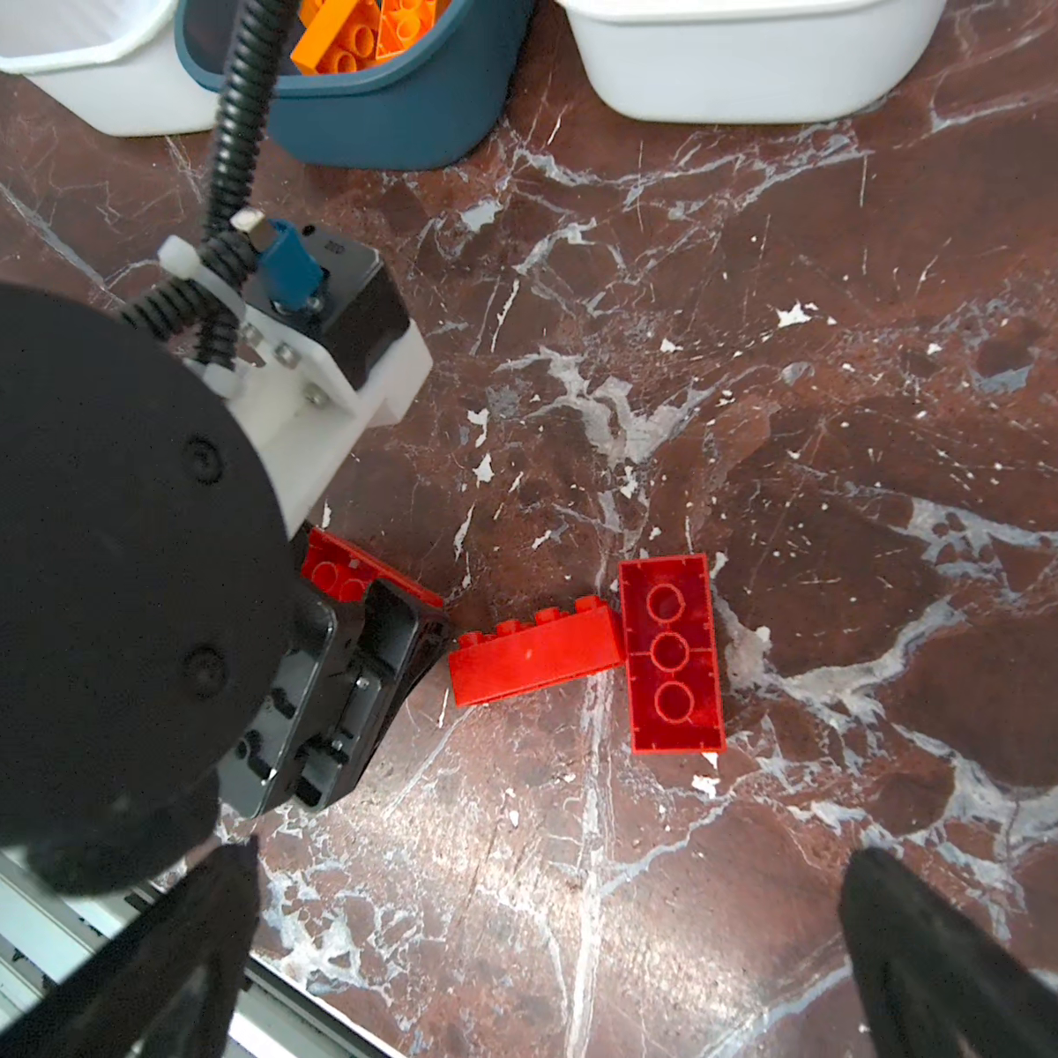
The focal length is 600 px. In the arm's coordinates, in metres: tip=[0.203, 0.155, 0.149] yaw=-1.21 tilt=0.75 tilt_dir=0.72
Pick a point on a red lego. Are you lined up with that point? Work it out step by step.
Red lego: at (665, 600)
Spot straight below the gripper: (650, 760)
Error right in the picture ≈ 0.011 m
Error up in the picture ≈ 0.054 m
Picture right, in the arm's axes = (cos(yaw), sin(yaw)) = (cos(-1.21), sin(-1.21)) = (0.353, -0.936)
Picture up, in the arm's axes = (-sin(yaw), cos(yaw)) = (0.936, 0.353)
Move = error right × picture right + error up × picture up = 0.011 × (0.353, -0.936) + 0.054 × (0.936, 0.353) = (0.054, 0.009) m
New position = tip + move = (0.203, 0.155) + (0.054, 0.009) = (0.257, 0.164) m
Distance to move = √(0.054² + 0.009²) = 0.055 m
Lined up (within 0.02 m)? 0.055 ≥ 0.02, so no
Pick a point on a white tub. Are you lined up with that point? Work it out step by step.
White tub: at (682, 60)
Spot straight below the gripper: (650, 760)
Error right in the picture ≈ 0.031 m
Error up in the picture ≈ 0.246 m
Picture right, in the arm's axes = (cos(yaw), sin(yaw)) = (cos(-1.21), sin(-1.21)) = (0.353, -0.936)
Picture up, in the arm's axes = (-sin(yaw), cos(yaw)) = (0.936, 0.353)
Move = error right × picture right + error up × picture up = 0.031 × (0.353, -0.936) + 0.246 × (0.936, 0.353) = (0.241, 0.058) m
New position = tip + move = (0.203, 0.155) + (0.241, 0.058) = (0.444, 0.213) m
Distance to move = √(0.241² + 0.058²) = 0.248 m
Lined up (within 0.02 m)? 0.248 ≥ 0.02, so no
